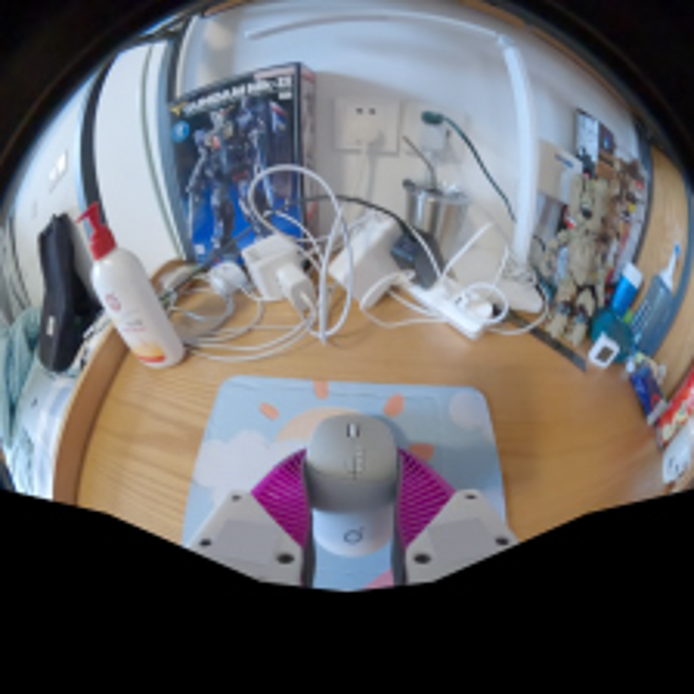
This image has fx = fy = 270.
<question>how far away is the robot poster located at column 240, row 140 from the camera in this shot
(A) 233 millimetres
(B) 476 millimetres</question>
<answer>(A)</answer>
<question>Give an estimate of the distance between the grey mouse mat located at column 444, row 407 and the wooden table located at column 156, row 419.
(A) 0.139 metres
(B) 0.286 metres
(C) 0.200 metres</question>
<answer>(B)</answer>
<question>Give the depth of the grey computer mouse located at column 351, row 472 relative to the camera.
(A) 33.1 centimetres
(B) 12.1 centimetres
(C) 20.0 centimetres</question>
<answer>(B)</answer>
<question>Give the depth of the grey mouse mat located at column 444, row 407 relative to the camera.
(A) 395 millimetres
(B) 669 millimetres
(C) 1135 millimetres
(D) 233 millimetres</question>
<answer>(D)</answer>
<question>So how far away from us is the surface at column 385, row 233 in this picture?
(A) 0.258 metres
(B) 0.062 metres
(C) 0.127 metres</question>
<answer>(A)</answer>
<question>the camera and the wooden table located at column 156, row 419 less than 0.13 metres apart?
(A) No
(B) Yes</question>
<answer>(A)</answer>
